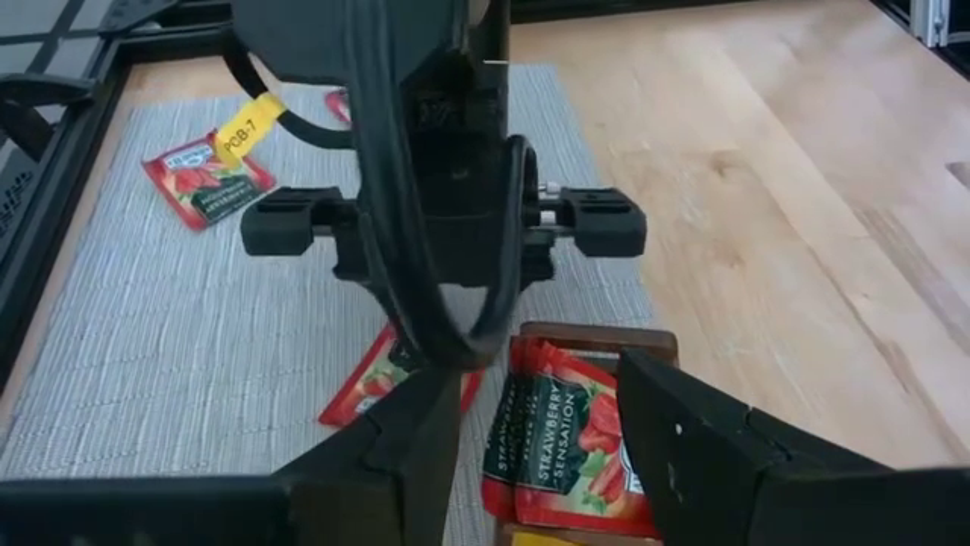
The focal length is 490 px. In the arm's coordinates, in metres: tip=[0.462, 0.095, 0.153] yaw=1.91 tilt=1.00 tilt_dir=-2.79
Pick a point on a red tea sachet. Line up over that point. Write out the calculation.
Red tea sachet: pixel (388, 363)
Spot straight below the gripper: (518, 514)
Offset right in the picture ≈ -0.069 m
Offset up in the picture ≈ 0.076 m
Picture right, in the arm's axes = (cos(yaw), sin(yaw)) = (cos(1.91), sin(1.91)) = (-0.333, 0.943)
Picture up, in the arm's axes = (-sin(yaw), cos(yaw)) = (-0.943, -0.333)
Move = offset right · picture right + offset up · picture up = -0.069 · (-0.333, 0.943) + 0.076 · (-0.943, -0.333) = (-0.049, -0.090) m
New position = tip + move = (0.462, 0.095) + (-0.049, -0.090) = (0.413, 0.005) m
Length of the move = √((-0.049)² + (-0.090)²) = 0.102 m
Lined up before the move (within 0.02 m)? 0.102 ≥ 0.02, so no
